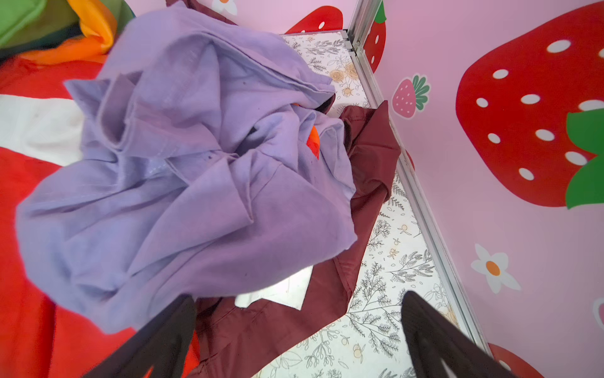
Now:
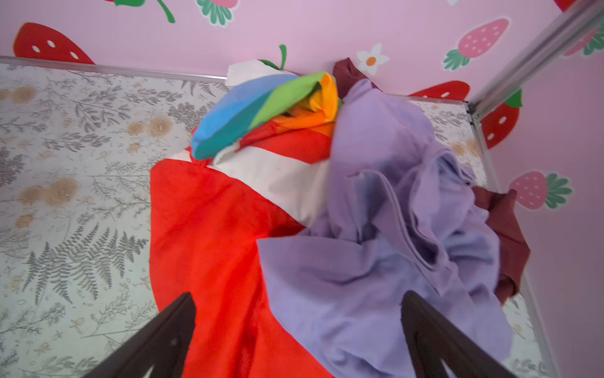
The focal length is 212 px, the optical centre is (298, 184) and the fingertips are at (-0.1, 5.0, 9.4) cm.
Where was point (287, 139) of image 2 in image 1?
[46, 77]
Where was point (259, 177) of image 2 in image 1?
[12, 132]
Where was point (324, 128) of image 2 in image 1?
[102, 57]
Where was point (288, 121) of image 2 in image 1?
[45, 55]
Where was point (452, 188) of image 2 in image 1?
[260, 89]
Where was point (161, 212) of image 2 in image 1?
out of view
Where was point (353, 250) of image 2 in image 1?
[89, 166]
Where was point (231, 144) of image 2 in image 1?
out of view
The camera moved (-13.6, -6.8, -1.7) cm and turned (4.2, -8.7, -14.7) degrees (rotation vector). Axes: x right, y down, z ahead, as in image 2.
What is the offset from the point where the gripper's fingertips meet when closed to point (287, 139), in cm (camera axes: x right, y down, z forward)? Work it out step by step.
In image 1: (46, 77)
Lens distortion: small
Corrected for the turn = (46, 77) rotated by (-4.2, 8.7, 14.7) degrees = (145, 62)
Parallax in x = 145 − 287 = -142 px
Pixels from centre = 145 − 298 = -153 px
Depth = (focal length × move right − pixels from centre × move ahead) / parallax = (212 × (-13.6) − (-153) × (-1.7)) / (-142) = (-2883.2 − 260.1) / (-142) = -3143.3 / (-142) = 22.1 cm
Right of the camera ≈ -1.2 cm
Down from the camera ≈ -4.4 cm
Offset = (right, down, depth) − fingertips = (-1.2, -4.4, 22.1) − (-0.1, 5.0, 9.4) = (-1.1, -9.4, 12.7) cm
Between the fingers? no
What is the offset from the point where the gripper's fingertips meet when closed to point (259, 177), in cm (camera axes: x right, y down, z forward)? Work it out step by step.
In image 1: (12, 132)
Lens distortion: small
Corrected for the turn = (12, 132) rotated by (-4.2, 8.7, 14.7) degrees = (108, 100)
Parallax in x = 108 − 259 = -151 px
Pixels from centre = 108 − 298 = -190 px
Depth = (focal length × move right − pixels from centre × move ahead) / parallax = (212 × (-13.6) − (-190) × (-1.7)) / (-151) = (-2883.2 − 323) / (-151) = -3206.2 / (-151) = 21.2 cm
Right of the camera = (x − centre x) × depth / focal length = (259 − 298) × 21.2 / 212 = -3.9 cm
Down from the camera = (y − centre y) × depth / focal length = (177 − 184) × 21.2 / 212 = -0.7 cm
Offset = (right, down, depth) − fingertips = (-3.9, -0.7, 21.2) − (-0.1, 5.0, 9.4) = (-3.8, -5.7, 11.8) cm
Between the fingers? no
